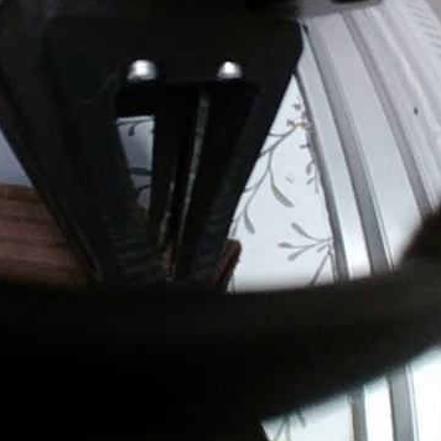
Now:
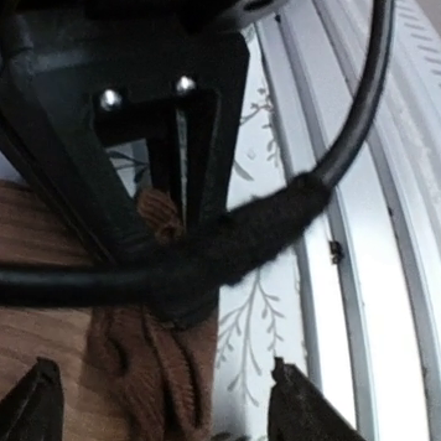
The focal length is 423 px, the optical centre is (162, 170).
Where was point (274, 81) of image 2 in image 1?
[309, 96]
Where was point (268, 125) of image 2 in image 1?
[305, 145]
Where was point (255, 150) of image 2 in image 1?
[294, 173]
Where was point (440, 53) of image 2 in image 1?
out of view
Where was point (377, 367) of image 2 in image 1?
[420, 411]
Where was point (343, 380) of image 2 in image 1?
[388, 427]
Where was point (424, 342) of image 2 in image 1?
out of view
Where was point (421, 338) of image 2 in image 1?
out of view
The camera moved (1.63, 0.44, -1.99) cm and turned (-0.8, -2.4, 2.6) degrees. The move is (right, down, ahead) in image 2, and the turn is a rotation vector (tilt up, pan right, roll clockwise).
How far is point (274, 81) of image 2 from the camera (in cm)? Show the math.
Match in image 1: (309, 96)
Lens distortion: too large to triangulate
Estimated depth ≈ 18.9 cm
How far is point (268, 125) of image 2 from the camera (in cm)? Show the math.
Match in image 1: (305, 145)
Lens distortion: too large to triangulate
Estimated depth ≈ 17.3 cm
